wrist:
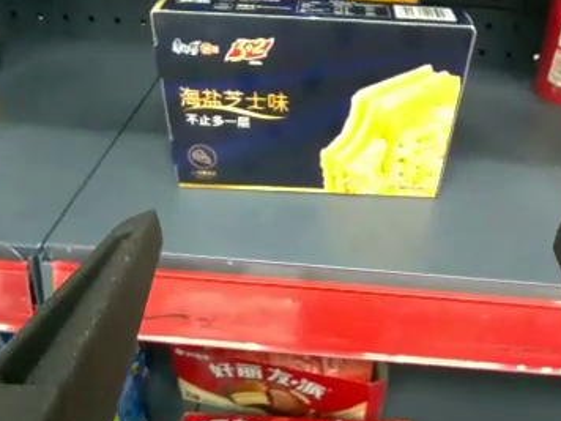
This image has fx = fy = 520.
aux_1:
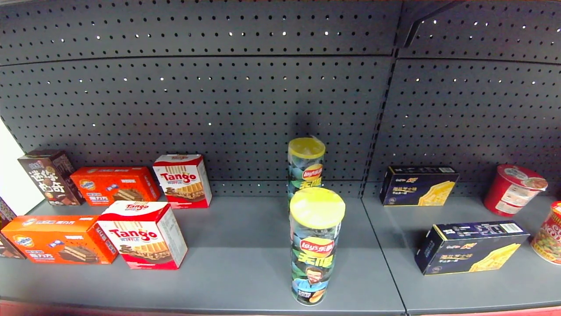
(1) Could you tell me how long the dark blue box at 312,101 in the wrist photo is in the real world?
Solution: I'd guess 0.156 m.
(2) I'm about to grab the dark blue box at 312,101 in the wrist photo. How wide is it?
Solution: Looks like 0.104 m.
